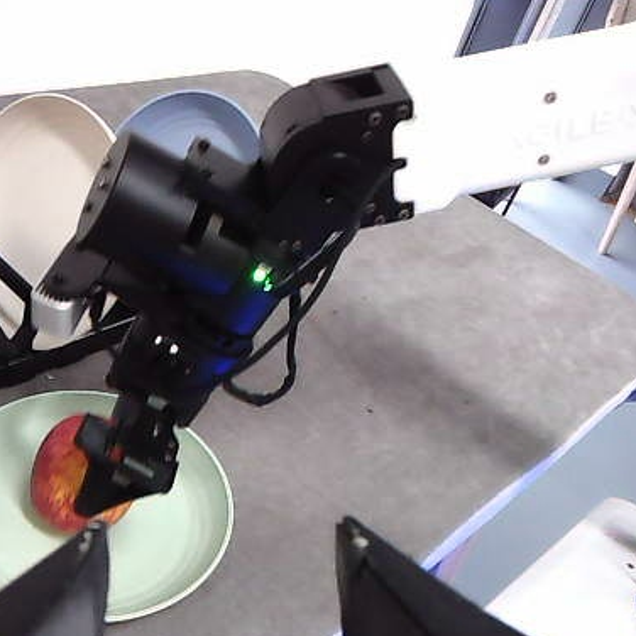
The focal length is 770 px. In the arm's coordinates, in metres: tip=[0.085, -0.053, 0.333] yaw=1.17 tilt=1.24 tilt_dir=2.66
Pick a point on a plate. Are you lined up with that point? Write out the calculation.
Plate: pixel (180, 550)
Spot straight below the gripper: below the picture
Gap right in the picture ≈ 0.043 m
Gap up in the picture ≈ 0.250 m
Picture right, in the arm's axes = (cos(yaw), sin(yaw)) = (cos(1.17), sin(1.17)) = (0.390, 0.921)
Picture up, in the arm's axes = (-sin(yaw), cos(yaw)) = (-0.921, 0.390)
Move = gap right * picture right + gap up * picture up = 0.043 * (0.390, 0.921) + 0.250 * (-0.921, 0.390) = (-0.213, 0.137) m
New position = tip + move = (0.085, -0.053) + (-0.213, 0.137) = (-0.128, 0.084) m
Length of the move = sqrt((-0.213)^2 + 0.137^2) = 0.253 m
Lined up (within 0.02 m)? 0.253 >= 0.02, so no
